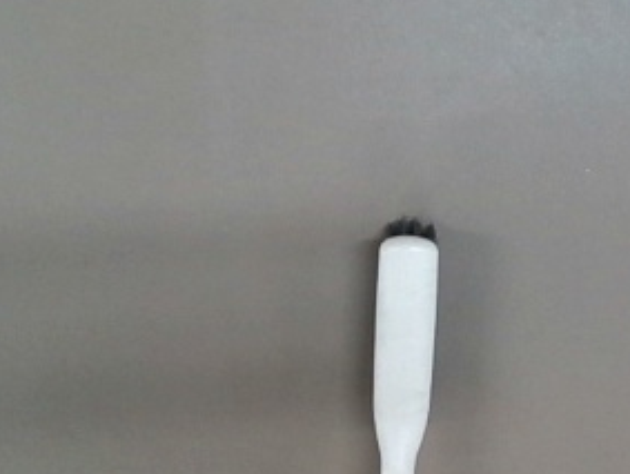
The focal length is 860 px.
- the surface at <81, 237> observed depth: 627 millimeters
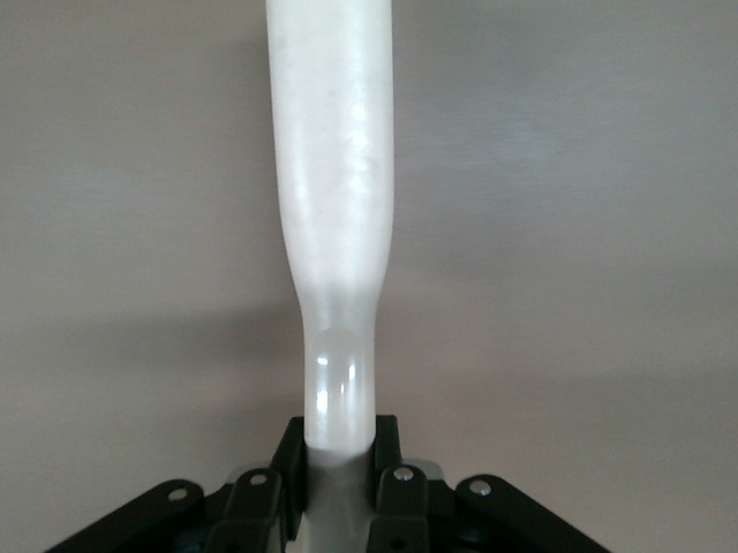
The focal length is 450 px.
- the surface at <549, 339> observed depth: 243 millimeters
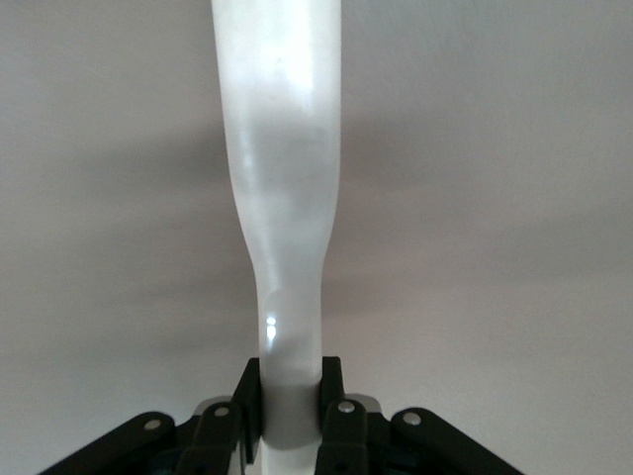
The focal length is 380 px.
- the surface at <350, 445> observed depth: 92 millimeters
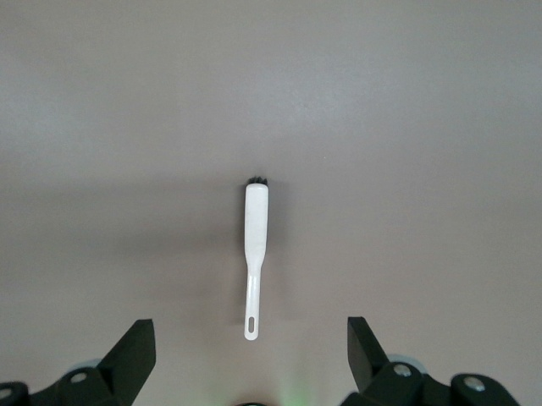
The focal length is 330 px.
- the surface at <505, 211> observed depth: 629 millimeters
